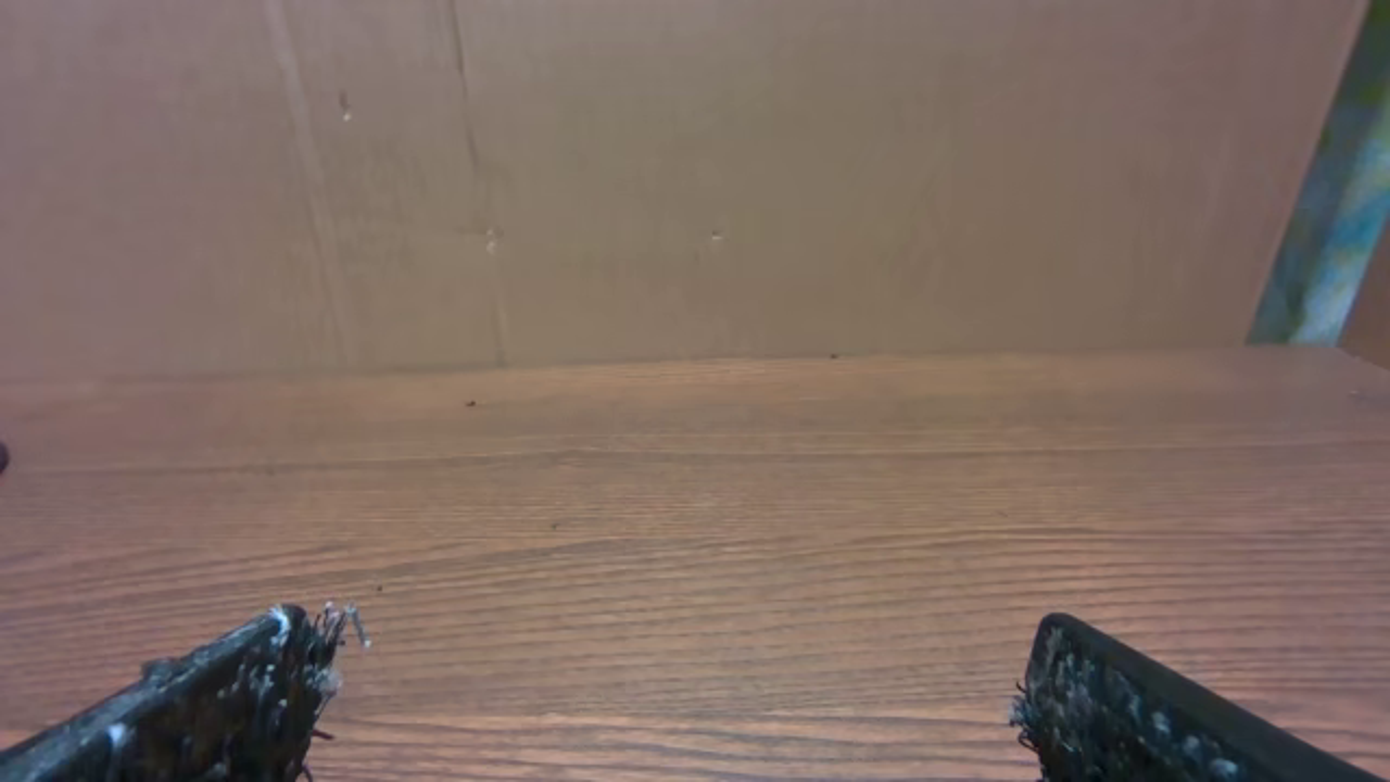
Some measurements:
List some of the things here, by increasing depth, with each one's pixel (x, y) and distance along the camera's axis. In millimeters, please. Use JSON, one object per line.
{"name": "brown cardboard panel", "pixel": [670, 179], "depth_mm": 578}
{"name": "brown cardboard panel", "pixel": [402, 196], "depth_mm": 587}
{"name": "brown cardboard panel", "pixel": [1367, 329], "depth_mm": 594}
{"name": "brown cardboard panel", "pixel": [153, 209], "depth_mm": 595}

